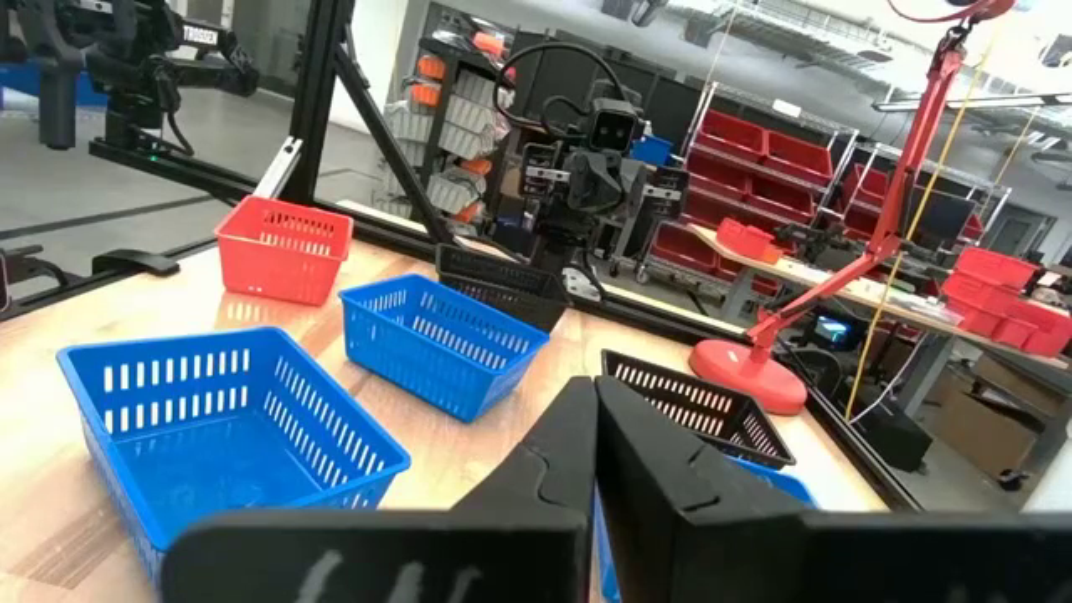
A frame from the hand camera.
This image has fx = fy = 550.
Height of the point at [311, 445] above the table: 1.8 centimetres.
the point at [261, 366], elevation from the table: 3.5 centimetres.
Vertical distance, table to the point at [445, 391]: 2.1 centimetres.
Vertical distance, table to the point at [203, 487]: 0.0 centimetres.
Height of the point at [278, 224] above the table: 3.1 centimetres.
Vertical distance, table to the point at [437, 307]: 3.3 centimetres.
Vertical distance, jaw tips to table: 19.0 centimetres.
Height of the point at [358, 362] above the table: 0.0 centimetres.
